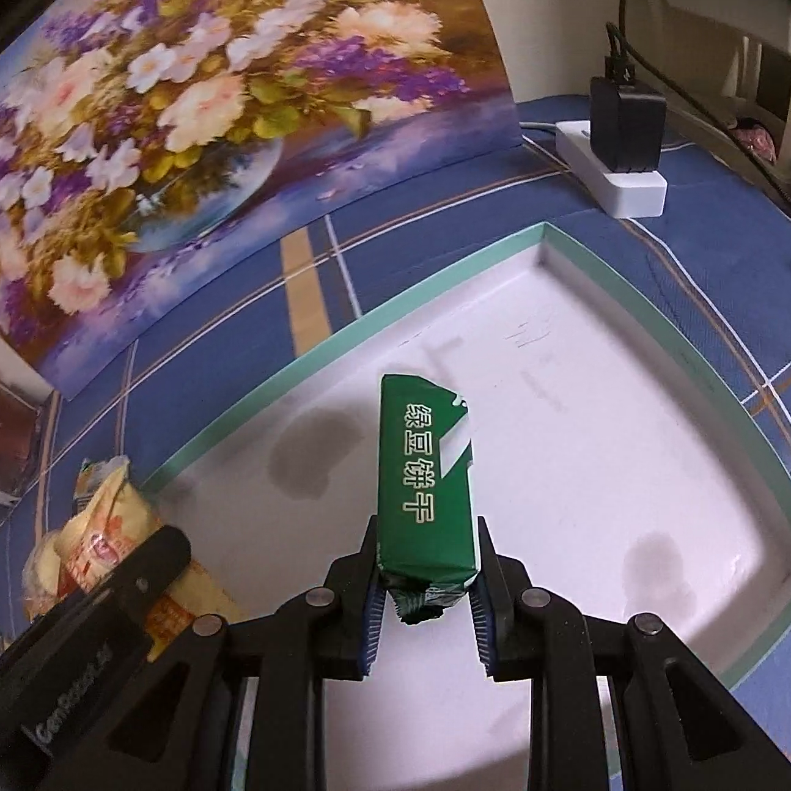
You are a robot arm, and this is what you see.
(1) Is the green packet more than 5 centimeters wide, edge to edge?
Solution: no
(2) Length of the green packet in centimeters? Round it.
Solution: 7 centimeters.
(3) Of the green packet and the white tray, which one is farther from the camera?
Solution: It's the white tray.
